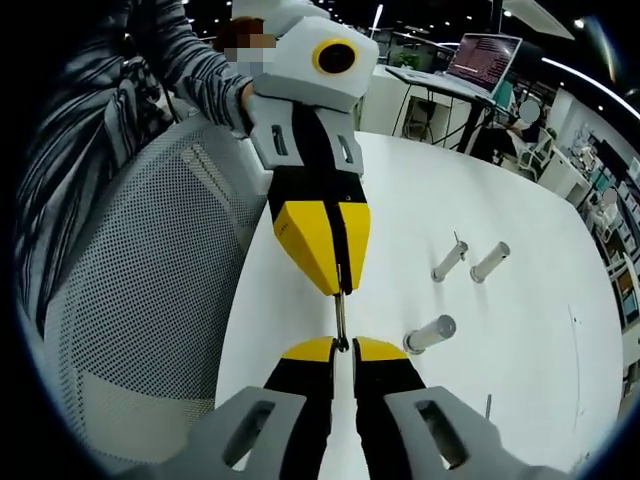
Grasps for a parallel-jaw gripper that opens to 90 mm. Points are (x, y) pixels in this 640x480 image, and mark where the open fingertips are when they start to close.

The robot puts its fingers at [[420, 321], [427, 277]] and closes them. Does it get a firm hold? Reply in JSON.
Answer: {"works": false, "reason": "finger_hits_object"}

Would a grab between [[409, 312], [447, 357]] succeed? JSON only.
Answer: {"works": true}

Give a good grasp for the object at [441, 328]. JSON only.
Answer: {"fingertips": [[419, 315], [437, 356]]}

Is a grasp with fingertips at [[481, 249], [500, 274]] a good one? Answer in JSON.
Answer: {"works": true}

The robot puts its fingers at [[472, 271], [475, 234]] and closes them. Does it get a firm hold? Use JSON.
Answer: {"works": false, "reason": "misses"}

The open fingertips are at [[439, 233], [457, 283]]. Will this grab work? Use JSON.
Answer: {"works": true}

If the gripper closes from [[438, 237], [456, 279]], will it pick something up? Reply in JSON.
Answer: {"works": true}

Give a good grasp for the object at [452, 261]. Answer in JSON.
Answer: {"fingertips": [[428, 261], [469, 264]]}

